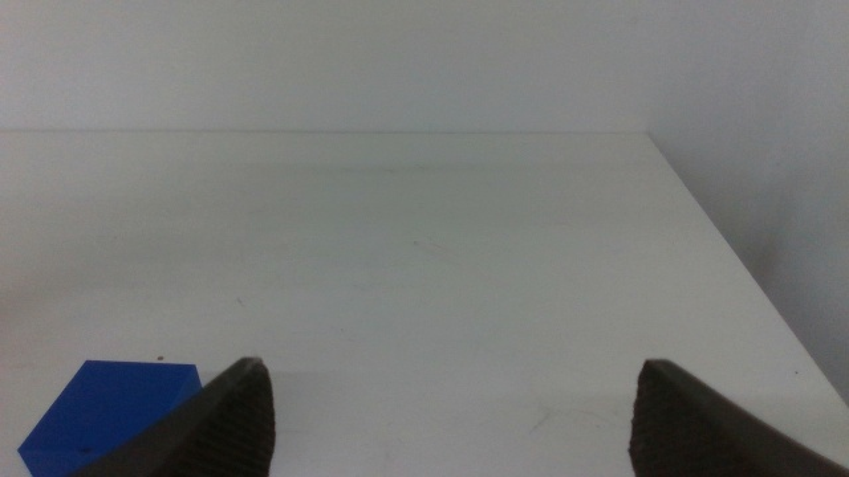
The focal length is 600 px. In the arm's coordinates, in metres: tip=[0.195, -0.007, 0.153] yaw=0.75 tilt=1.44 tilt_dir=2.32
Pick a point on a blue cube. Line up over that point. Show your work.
Blue cube: at (114, 414)
Going straight down, the gripper lands: below the picture
Error right in the picture ≈ -0.130 m
Error up in the picture ≈ 0.090 m
Picture right, in the arm's axes = (cos(yaw), sin(yaw)) = (cos(0.75), sin(0.75)) = (0.732, 0.682)
Picture up, in the arm's axes = (-sin(yaw), cos(yaw)) = (-0.682, 0.732)
Move = error right * picture right + error up * picture up = -0.130 * (0.732, 0.682) + 0.090 * (-0.682, 0.732) = (-0.157, -0.023) m
New position = tip + move = (0.195, -0.007) + (-0.157, -0.023) = (0.038, -0.030) m
Distance to move = sqrt((-0.157)^2 + (-0.023)^2) = 0.159 m
Lined up before the move (within 0.02 m)? 0.159 >= 0.02, so no
